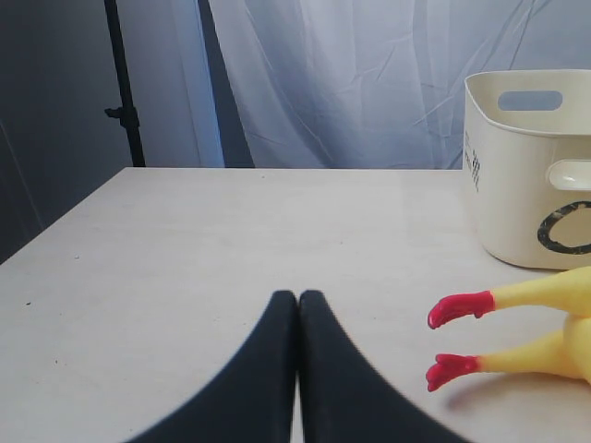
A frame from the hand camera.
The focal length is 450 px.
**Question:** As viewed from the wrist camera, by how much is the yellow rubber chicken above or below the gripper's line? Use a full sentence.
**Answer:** In the end effector frame, the vertical misalignment between the approach axis and the yellow rubber chicken is 13.8 cm down.

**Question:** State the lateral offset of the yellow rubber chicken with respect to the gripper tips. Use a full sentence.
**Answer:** Centering the tool tip on the yellow rubber chicken calls for a sideways translation of 18.2 cm to the right.

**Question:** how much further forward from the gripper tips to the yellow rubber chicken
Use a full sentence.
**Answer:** The yellow rubber chicken lies ahead of the gripper tips, along the gripper axis, by 15.9 cm.

